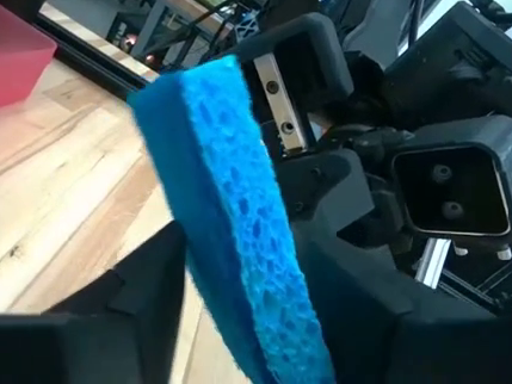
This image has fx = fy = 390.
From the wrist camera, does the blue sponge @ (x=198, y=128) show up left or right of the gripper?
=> left
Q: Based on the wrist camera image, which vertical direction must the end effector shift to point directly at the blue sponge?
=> up
